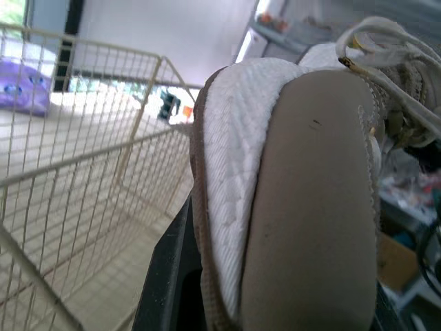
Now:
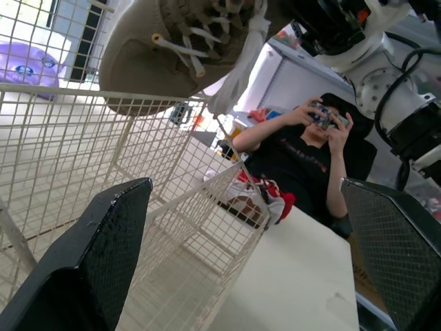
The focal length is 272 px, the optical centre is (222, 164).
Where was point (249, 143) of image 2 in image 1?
hidden
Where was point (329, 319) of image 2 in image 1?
hidden
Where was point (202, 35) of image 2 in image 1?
moved
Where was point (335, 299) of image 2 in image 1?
hidden
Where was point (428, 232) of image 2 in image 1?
on the gripper
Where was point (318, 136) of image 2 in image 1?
hidden
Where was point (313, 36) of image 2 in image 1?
moved
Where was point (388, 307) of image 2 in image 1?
on the gripper
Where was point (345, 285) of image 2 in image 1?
hidden
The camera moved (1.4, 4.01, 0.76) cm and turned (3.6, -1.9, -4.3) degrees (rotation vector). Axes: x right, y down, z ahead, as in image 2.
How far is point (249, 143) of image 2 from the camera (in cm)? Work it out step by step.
Same point in image 1: hidden, so can't triangulate
Depth ≈ 108.3 cm
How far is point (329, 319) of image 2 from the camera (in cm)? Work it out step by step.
Same point in image 1: hidden, so can't triangulate
Depth ≈ 38.2 cm
